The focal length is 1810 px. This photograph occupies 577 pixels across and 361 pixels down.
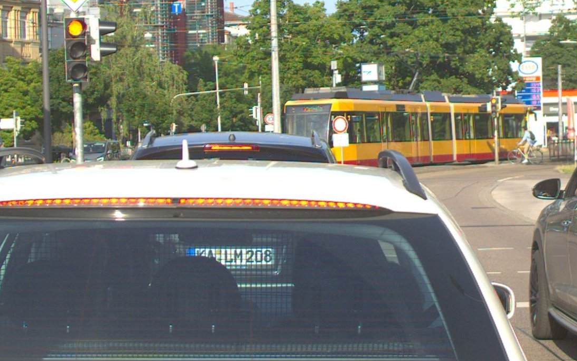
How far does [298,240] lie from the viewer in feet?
12.0

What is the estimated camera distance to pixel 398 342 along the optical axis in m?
3.71

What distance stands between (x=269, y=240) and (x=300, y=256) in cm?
7

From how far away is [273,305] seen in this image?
3.54m

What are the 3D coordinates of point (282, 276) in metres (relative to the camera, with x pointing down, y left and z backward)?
(0.19, 0.01, -3.52)

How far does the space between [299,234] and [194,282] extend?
295 mm

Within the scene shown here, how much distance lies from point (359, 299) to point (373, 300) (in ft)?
0.10

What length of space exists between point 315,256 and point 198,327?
10.8 inches

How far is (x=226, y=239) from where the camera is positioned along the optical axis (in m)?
3.61

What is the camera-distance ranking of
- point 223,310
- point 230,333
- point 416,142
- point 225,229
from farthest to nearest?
point 416,142
point 225,229
point 230,333
point 223,310

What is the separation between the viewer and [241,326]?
12.0 ft

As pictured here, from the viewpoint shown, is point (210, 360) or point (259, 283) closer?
point (210, 360)

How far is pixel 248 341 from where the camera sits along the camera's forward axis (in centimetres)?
343

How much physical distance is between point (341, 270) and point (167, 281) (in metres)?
0.37

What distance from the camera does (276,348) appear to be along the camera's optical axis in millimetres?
3484

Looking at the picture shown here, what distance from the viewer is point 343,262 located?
364cm

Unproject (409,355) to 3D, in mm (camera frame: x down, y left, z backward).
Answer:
(363, -251, -3769)

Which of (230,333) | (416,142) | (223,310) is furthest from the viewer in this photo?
(416,142)

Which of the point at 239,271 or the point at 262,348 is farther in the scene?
the point at 239,271

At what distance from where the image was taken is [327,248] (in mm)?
3673

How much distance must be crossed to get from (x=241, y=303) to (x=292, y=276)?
0.45ft

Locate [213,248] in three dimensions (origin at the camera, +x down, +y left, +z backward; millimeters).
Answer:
(134, 150, -3620)

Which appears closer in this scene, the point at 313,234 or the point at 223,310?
the point at 223,310
